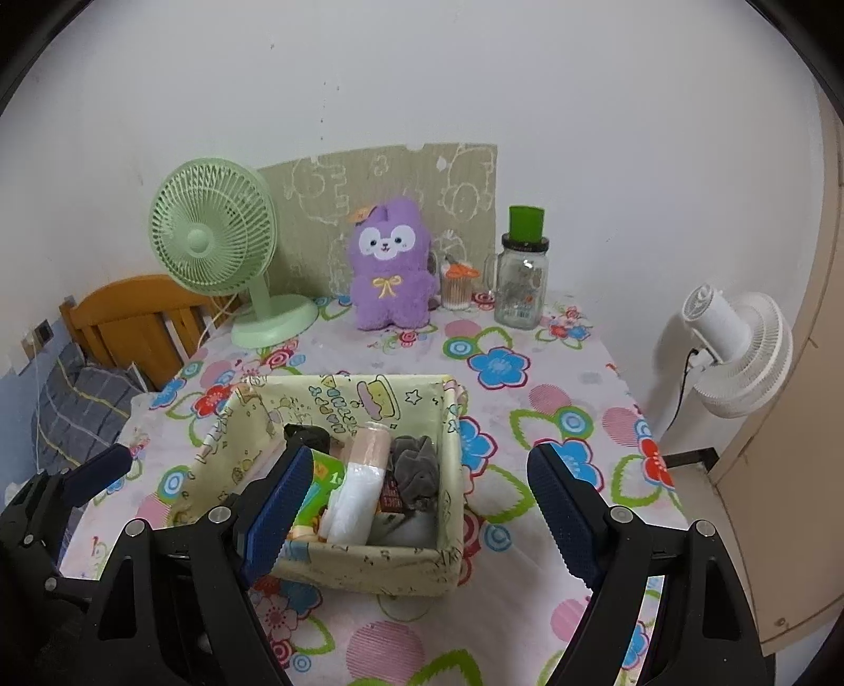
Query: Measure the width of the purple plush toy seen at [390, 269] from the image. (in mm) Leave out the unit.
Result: 122
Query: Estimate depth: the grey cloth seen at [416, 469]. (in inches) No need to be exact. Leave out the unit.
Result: 9
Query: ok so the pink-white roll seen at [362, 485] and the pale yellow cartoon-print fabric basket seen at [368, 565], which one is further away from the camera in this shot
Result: pink-white roll
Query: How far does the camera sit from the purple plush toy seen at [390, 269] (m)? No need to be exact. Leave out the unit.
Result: 0.48
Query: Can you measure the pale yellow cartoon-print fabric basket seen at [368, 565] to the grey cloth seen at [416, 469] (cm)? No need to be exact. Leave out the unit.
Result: 9
